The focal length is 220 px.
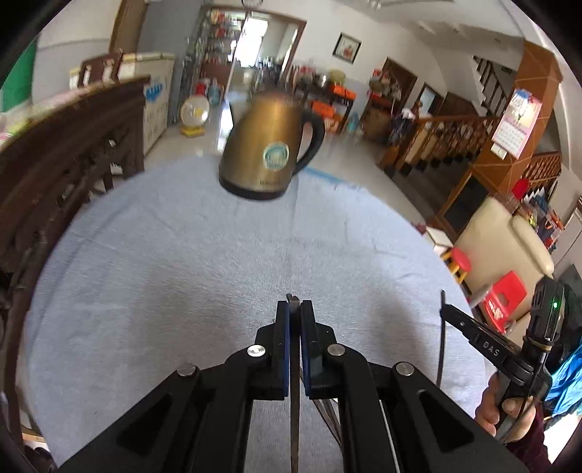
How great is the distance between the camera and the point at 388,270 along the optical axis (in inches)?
16.20

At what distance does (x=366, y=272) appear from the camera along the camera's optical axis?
389 mm

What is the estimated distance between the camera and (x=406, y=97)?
3600 millimetres

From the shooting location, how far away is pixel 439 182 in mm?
2377

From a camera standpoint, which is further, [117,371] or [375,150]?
[375,150]

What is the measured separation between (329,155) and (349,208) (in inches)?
90.06

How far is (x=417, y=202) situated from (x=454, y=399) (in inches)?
98.30

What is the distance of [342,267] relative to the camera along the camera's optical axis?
379 mm

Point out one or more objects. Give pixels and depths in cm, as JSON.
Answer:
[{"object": "gold kettle", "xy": [269, 146], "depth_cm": 37.6}, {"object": "grey cloth", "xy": [175, 262], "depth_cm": 28.6}]

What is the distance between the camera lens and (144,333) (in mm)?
206

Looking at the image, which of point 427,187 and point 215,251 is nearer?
point 215,251

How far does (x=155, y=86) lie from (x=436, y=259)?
206.7 centimetres

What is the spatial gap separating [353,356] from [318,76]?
387.2 centimetres

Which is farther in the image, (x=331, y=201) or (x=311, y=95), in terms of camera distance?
(x=311, y=95)

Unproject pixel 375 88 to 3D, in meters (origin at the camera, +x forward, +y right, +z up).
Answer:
(3.409, 1.729, 3.258)

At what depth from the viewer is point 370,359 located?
0.885 ft

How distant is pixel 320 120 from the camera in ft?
1.388

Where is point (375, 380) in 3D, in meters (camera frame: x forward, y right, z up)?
(0.062, 0.029, -0.044)
